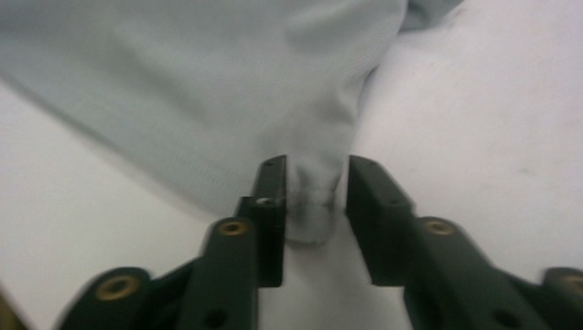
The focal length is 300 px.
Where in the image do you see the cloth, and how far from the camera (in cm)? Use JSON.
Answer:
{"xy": [316, 200], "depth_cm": 9.6}

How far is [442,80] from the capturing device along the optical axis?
13.4 cm

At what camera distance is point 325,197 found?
9.6 cm

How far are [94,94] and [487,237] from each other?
193 mm

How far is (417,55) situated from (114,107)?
0.500 ft

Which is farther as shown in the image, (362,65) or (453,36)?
(453,36)

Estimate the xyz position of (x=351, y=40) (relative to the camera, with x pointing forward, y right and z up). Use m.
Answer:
(0.131, 0.027, 0.055)

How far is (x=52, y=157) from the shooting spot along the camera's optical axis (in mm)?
151

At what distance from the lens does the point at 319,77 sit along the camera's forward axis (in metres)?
0.124

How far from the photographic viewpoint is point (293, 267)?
106 millimetres

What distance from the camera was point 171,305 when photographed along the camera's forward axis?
0.062 m

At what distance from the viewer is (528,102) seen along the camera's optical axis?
122 mm

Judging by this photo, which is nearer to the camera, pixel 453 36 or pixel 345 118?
pixel 345 118

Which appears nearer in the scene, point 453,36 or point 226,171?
point 226,171

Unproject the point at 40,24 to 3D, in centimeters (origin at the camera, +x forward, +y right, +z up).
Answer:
(18.3, -15.4, 8.7)

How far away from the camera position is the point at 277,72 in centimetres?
13.3

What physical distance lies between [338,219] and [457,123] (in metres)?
0.070

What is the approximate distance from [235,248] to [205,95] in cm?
8.9
